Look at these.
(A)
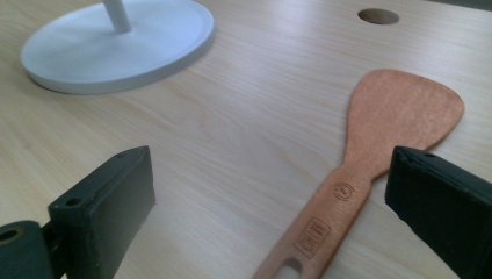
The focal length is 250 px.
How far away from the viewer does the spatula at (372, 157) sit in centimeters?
16.2 centimeters or so.

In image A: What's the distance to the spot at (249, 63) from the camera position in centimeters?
Maybe 25.4 centimeters.

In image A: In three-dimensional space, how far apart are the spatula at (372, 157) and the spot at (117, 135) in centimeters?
My estimate is 18.3 centimeters.

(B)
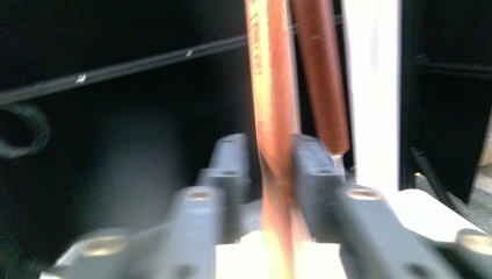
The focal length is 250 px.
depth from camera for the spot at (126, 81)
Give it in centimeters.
The camera is 102.5 centimeters from the spot at (126, 81).

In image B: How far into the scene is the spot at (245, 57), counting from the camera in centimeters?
110.8 centimeters.

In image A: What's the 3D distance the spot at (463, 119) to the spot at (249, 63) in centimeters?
Estimated: 18.5 centimeters.

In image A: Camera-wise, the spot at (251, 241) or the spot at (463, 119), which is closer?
The spot at (251, 241) is nearer the lens.

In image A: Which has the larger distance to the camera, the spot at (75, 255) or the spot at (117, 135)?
The spot at (117, 135), I'd say.

